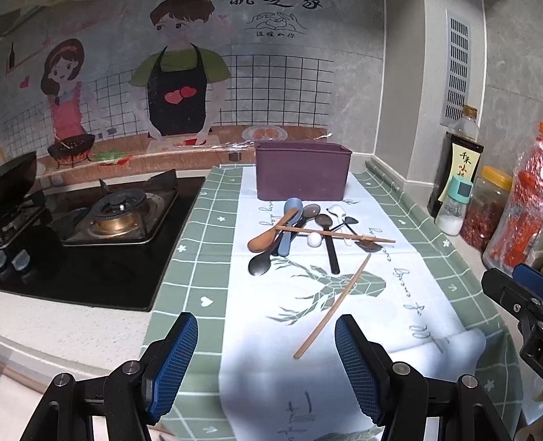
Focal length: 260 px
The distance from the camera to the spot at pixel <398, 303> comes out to 28.0 cm.
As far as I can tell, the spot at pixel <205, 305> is 27.3 cm from the camera.
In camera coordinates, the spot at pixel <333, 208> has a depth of 48.0 cm.
